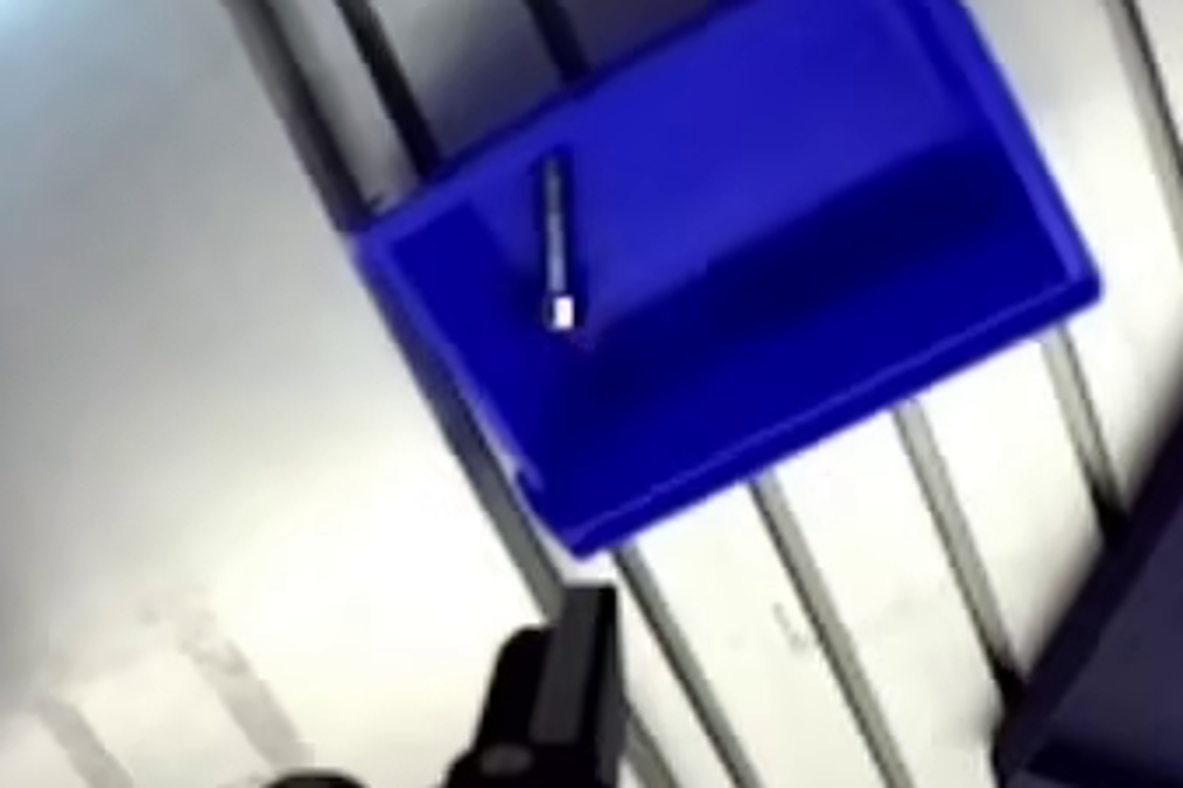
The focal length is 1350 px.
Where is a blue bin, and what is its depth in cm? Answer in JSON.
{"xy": [824, 243], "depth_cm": 38.3}
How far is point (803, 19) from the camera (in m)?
0.35
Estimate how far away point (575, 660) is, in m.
0.14
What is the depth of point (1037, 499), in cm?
41.7
